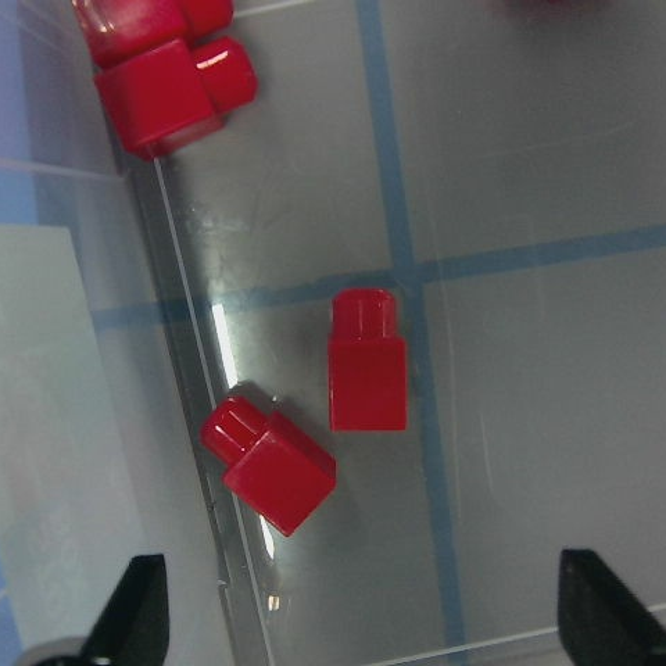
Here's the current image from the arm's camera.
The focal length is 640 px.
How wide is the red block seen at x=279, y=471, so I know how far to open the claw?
roughly 3.8cm

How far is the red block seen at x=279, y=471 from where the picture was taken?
It's 26.0cm away.

